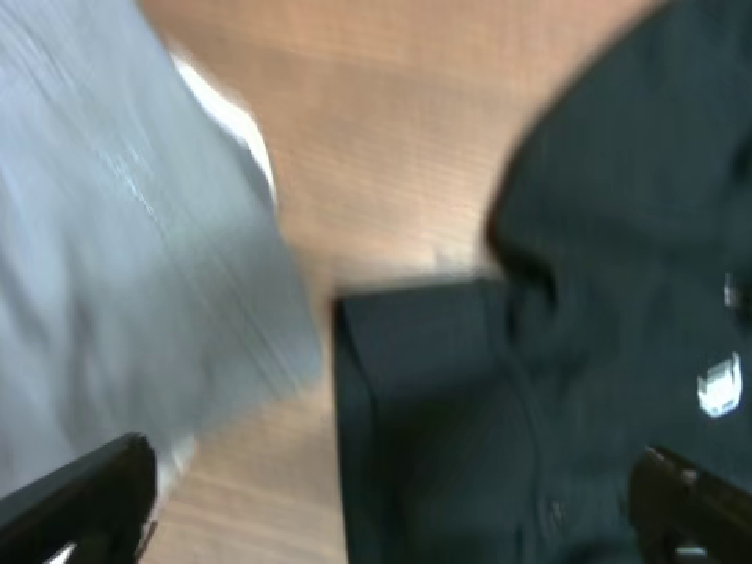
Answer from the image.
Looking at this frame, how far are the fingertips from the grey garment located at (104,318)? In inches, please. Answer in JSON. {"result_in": 4.2}
